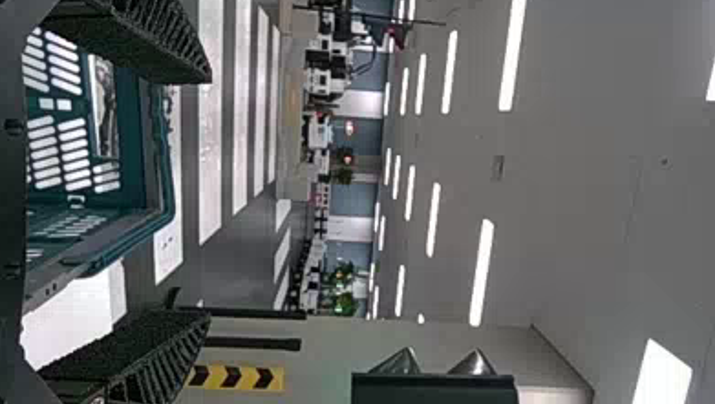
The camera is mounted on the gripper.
> Estimate depth: the point at (x=224, y=4). Answer in centimeters.
323
> camera to the point at (x=533, y=265) distance pls
Answer in centimeters.
328
> Find out if the point at (x=293, y=57) is farther than 400 centimetres from the camera
Return a boolean.
True
> dist the point at (x=520, y=256) to the point at (x=293, y=57) in centimeters?
511
> Which one's nearer, the point at (x=593, y=189) or the point at (x=520, y=256)?
point at (x=593, y=189)
